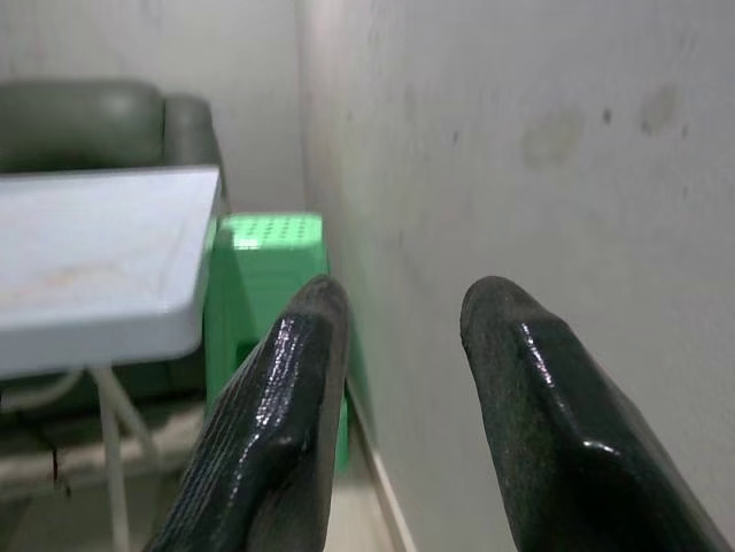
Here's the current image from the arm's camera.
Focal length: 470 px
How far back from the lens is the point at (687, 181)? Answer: about 0.274 m
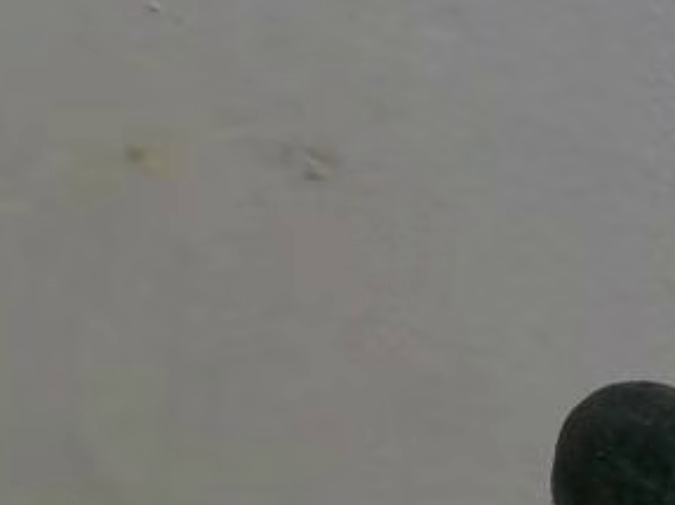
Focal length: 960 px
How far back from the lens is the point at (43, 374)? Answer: about 0.434 m
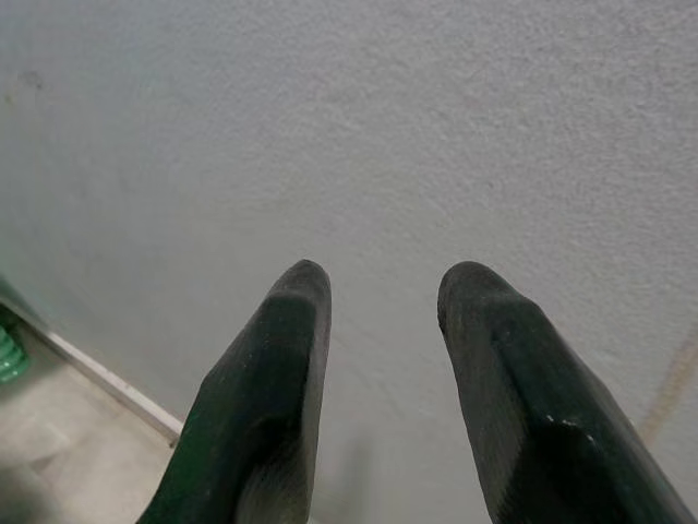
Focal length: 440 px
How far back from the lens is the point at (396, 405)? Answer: about 0.301 m
